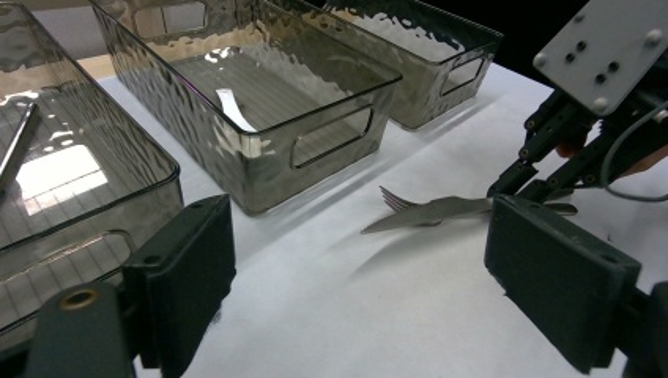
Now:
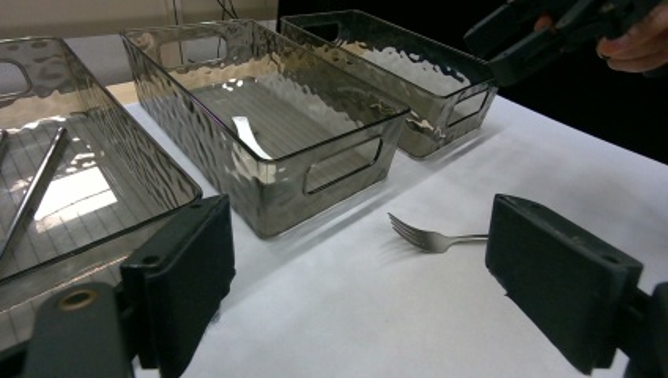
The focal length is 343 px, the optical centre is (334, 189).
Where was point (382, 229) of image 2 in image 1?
[374, 202]
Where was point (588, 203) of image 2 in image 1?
hidden
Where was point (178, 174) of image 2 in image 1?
[154, 149]
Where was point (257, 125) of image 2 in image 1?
[243, 98]
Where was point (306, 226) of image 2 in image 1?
[295, 201]
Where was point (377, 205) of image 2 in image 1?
[368, 178]
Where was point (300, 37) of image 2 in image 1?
[286, 2]
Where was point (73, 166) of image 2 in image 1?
[50, 145]
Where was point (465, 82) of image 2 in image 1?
[460, 48]
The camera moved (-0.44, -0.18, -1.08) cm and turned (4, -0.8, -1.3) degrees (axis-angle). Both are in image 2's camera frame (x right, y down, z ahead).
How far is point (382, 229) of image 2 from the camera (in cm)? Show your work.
In image 1: (374, 202)
Lens distortion: small
Without the rotation = (374, 202) rotated by (-4, 0.8, 1.3) degrees = (379, 227)
Parallax in x = 379 - 382 = -3 px, too small to triangulate
Depth ≈ 28.9 cm
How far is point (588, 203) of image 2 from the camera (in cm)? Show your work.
In image 1: hidden, so can't triangulate
Depth ≈ 35.8 cm
